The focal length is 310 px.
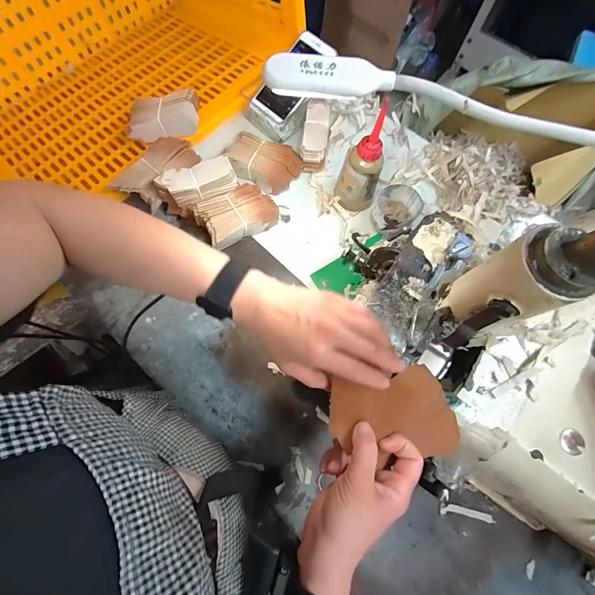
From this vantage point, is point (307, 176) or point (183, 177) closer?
point (183, 177)

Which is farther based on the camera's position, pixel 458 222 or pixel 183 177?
pixel 183 177

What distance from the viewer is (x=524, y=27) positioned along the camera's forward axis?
46.57 inches

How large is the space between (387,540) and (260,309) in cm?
35.7

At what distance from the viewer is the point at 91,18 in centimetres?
62.9

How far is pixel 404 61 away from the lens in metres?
1.43

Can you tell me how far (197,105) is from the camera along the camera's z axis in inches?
21.18

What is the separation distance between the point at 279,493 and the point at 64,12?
921 millimetres

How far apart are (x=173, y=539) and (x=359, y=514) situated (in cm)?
14.0

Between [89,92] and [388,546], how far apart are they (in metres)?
0.91

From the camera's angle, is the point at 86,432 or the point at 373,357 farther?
the point at 373,357

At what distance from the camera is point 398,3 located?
1259 mm

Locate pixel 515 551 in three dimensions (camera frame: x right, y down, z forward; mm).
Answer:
(272, 318, 392)

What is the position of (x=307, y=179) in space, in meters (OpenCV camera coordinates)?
(0.018, -0.204, 0.541)

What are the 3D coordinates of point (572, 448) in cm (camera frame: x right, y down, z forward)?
(27.0, 14.8, 30.8)

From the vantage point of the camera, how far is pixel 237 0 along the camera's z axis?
621 mm

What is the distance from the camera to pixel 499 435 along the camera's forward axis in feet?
1.01

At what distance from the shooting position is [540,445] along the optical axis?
1.006ft

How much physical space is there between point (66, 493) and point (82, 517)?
15mm

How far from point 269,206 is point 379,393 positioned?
1.053ft

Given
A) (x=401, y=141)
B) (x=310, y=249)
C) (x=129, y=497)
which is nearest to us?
(x=129, y=497)

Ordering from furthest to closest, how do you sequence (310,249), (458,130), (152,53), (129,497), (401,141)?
(458,130), (152,53), (401,141), (310,249), (129,497)

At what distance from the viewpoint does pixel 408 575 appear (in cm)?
38.4
